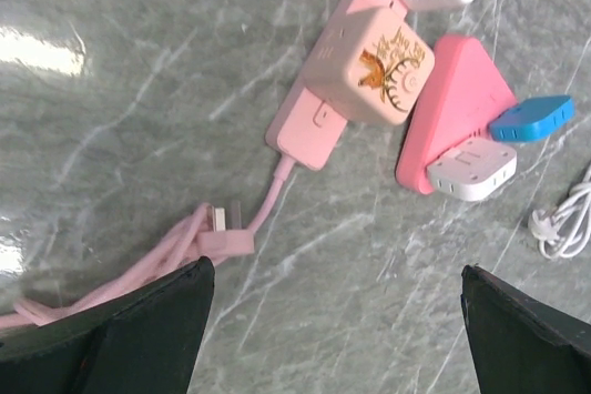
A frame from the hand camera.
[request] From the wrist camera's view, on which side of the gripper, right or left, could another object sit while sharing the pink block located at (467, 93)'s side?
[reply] Right
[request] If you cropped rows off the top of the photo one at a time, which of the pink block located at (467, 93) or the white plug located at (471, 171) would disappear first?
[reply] The pink block
